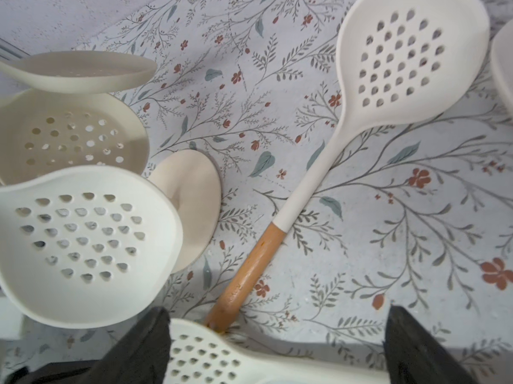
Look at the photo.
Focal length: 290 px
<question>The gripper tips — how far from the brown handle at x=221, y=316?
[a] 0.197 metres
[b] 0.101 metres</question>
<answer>a</answer>
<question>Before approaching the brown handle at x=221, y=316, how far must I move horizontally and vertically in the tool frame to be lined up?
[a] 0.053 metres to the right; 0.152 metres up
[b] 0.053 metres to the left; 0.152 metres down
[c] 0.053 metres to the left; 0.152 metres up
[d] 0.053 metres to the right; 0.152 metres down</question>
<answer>b</answer>
